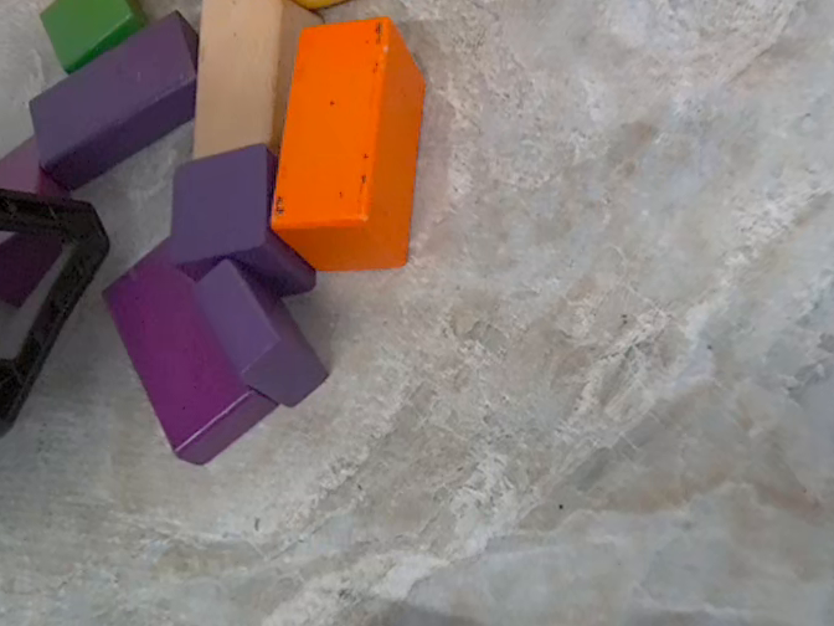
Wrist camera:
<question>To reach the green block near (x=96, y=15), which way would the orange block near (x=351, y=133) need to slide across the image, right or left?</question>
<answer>left</answer>
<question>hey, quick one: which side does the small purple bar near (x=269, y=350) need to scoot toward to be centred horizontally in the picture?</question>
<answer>right</answer>
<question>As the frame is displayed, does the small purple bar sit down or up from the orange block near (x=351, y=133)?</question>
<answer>down</answer>
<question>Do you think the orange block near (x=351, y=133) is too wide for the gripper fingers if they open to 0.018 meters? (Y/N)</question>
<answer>Y</answer>
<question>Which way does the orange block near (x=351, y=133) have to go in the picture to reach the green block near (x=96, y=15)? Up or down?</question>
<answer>up</answer>
